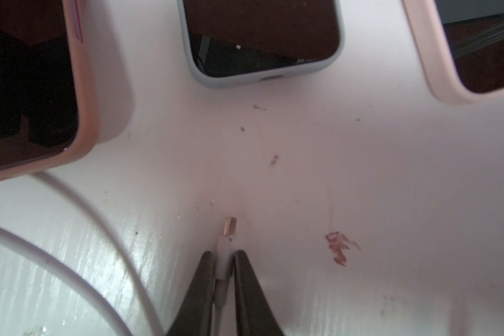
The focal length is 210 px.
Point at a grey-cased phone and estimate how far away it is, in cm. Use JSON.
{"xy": [260, 16], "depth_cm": 9.3}
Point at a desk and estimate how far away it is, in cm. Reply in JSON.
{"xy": [382, 186], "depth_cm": 10.2}
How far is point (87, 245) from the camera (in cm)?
9.2
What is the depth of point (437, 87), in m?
0.103
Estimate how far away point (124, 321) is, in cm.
9.1
